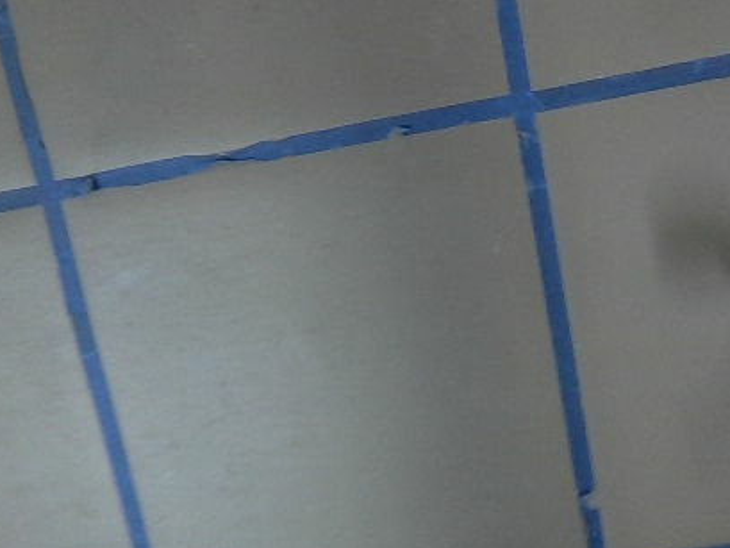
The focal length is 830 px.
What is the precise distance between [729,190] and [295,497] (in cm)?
26.5

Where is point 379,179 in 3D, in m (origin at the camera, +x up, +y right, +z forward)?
(0.046, 0.007, 0.399)

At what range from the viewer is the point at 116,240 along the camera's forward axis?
1.395 ft

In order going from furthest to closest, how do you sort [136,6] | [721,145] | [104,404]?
[104,404] → [136,6] → [721,145]

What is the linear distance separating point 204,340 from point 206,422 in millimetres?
44

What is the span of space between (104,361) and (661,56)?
313 millimetres

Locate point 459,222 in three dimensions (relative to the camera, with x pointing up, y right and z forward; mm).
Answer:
(25, 45, 397)

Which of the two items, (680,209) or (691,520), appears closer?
(680,209)

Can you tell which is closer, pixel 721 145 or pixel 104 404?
pixel 721 145

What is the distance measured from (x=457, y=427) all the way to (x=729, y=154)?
185mm

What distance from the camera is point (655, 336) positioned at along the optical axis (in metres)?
0.393

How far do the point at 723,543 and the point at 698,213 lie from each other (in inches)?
6.64

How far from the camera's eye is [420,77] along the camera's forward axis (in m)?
0.387

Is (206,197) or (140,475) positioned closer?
(206,197)

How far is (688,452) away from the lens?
402mm

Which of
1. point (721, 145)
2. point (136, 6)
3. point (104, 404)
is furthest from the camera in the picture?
point (104, 404)

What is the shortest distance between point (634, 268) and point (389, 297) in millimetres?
119

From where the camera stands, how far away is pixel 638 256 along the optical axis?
0.387m

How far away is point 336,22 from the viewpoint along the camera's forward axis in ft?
1.273

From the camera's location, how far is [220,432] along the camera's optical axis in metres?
0.437

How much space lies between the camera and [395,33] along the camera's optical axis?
38.5cm

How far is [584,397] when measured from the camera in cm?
40.4

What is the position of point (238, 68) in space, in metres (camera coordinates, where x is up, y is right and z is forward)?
(0.098, -0.060, 0.399)
